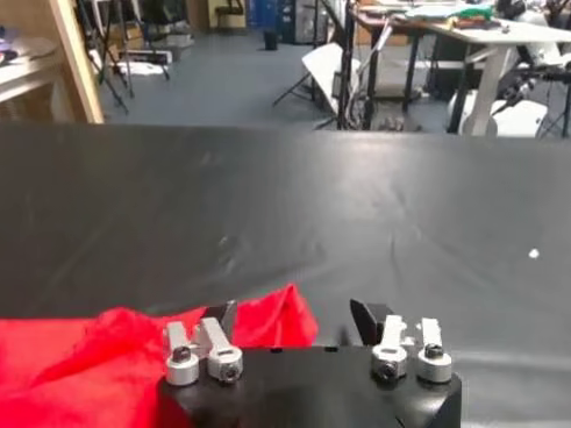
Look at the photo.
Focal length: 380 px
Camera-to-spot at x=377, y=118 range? Depth: 2.85m.
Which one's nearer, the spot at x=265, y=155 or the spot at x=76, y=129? the spot at x=265, y=155
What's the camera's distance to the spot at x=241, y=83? 3.80m.
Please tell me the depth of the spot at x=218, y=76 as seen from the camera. Close to 4.08m.
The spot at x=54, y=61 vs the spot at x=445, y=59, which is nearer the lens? The spot at x=54, y=61, I think.
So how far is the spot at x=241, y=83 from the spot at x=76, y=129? The distance is about 3.48m.
